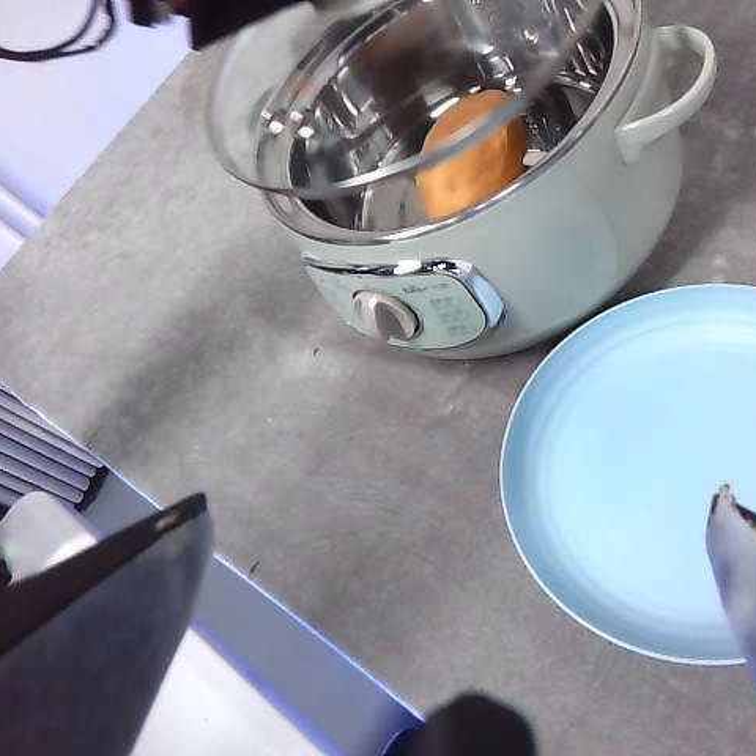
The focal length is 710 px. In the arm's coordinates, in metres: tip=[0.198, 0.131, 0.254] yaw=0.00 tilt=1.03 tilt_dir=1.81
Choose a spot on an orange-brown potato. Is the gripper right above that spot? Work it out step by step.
Orange-brown potato: pixel (473, 155)
Where the gripper would land: (648, 729)
Error right in the image ~ -0.045 m
Error up in the image ~ 0.284 m
Image right, in the arm's axes = (cos(yaw), sin(yaw)) = (cos(0.00), sin(0.00)) = (1.000, 0.000)
Image up, in the arm's axes = (-sin(yaw), cos(yaw)) = (0.000, 1.000)
Move = error right * image right + error up * image up = -0.045 * (1.000, 0.000) + 0.284 * (0.000, 1.000) = (-0.045, 0.284) m
New position = tip + move = (0.198, 0.131) + (-0.045, 0.284) = (0.153, 0.415) m
Length of the move = sqrt((-0.045)**2 + 0.284**2) = 0.288 m
Lined up (within 0.02 m)? 0.288 >= 0.02, so no
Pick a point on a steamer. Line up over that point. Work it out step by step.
Steamer: pixel (577, 205)
Where the gripper would land: (648, 729)
Error right in the image ~ 0.011 m (as if seen from straight overhead; perspective puts the point's pixel left of the landing spot)
Error up in the image ~ 0.218 m
Image right, in the arm's axes = (cos(yaw), sin(yaw)) = (cos(0.00), sin(0.00)) = (1.000, 0.000)
Image up, in the arm's axes = (-sin(yaw), cos(yaw)) = (0.000, 1.000)
Move = error right * image right + error up * image up = 0.011 * (1.000, 0.000) + 0.218 * (0.000, 1.000) = (0.011, 0.218) m
New position = tip + move = (0.198, 0.131) + (0.011, 0.218) = (0.209, 0.349) m
Length of the move = sqrt(0.011**2 + 0.218**2) = 0.218 m
Lined up before moving (within 0.02 m)? 0.218 >= 0.02, so no
